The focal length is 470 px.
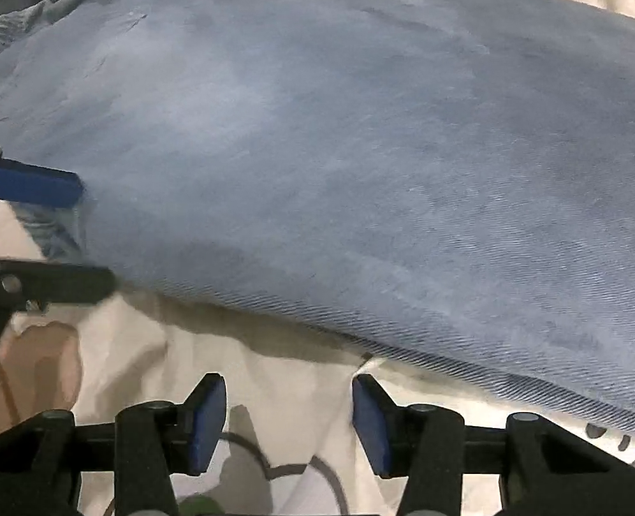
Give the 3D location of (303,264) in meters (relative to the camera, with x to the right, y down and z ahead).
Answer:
(-0.006, 0.003, 0.210)

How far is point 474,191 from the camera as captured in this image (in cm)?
20.3

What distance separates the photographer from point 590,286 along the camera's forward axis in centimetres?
17.4

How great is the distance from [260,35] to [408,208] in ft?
0.610

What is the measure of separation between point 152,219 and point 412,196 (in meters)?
0.134

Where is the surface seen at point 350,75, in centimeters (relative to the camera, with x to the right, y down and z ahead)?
(2.0, -10.7, 26.7)

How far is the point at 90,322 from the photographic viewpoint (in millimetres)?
238

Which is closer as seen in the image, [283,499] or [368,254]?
[283,499]

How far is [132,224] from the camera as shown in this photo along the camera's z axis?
24.7 cm

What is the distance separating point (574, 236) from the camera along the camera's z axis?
0.186 metres

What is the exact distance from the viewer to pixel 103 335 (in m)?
0.230

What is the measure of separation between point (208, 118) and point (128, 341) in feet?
0.452

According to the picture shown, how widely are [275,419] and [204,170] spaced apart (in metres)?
0.137

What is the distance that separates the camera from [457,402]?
0.171 metres

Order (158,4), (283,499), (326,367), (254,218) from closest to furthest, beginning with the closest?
1. (283,499)
2. (326,367)
3. (254,218)
4. (158,4)

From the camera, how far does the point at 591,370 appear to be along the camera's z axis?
0.158 meters

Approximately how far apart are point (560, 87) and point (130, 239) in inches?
9.74

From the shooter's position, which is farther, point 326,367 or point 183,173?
point 183,173

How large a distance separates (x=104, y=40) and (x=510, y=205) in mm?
370

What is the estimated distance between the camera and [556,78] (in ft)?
0.749

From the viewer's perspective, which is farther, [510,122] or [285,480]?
[510,122]

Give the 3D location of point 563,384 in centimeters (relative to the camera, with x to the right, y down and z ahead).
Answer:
(9.2, 4.6, 15.8)

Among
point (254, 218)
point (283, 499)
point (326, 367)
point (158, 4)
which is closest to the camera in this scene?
point (283, 499)
